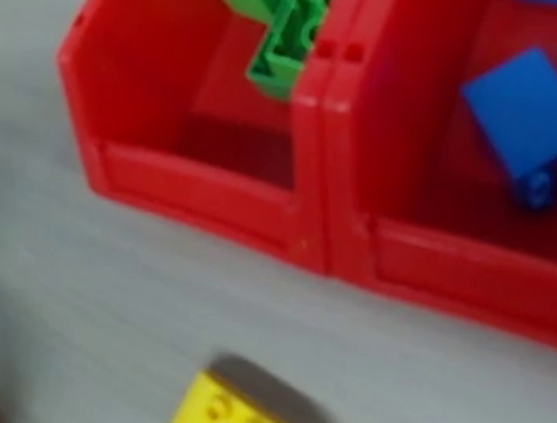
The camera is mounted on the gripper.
- What's the depth of the surface at (22, 204) in this frame in mm?
- 340 millimetres
- Estimate the camera's range to the surface at (54, 125). [mm]
- 349 millimetres
- camera distance: the surface at (2, 384) less than the surface at (384, 212)?
- no
- Please report the distance between the lens and the surface at (447, 363). [mm]
- 222 millimetres
- Between the surface at (175, 330) and the surface at (553, 242), how far is it in mm?
- 155 millimetres
- distance from camera to the surface at (175, 330) in mm?
- 274 millimetres
- So how far away from us is the surface at (553, 242) in this picture in mm?
- 215 millimetres
